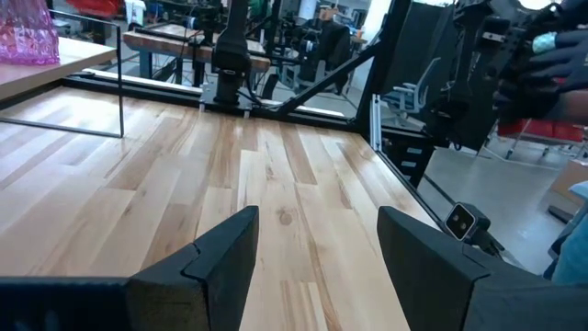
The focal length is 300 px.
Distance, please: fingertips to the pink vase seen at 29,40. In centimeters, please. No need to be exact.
35 cm
